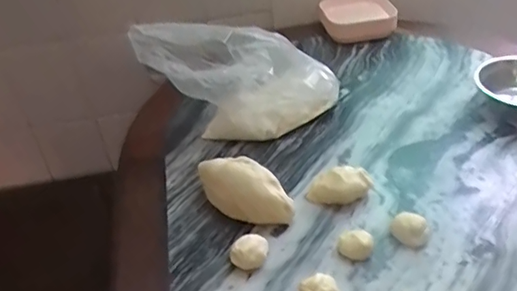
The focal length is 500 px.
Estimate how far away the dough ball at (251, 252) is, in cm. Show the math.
Edges: (229, 251), (268, 251)
Actual size ≈ 4.9 cm
Apparent size = 268 - 229 = 39 px
Depth = focal length × actual size / apparent size = 500 × 4.9 / 39 = 62.8 cm
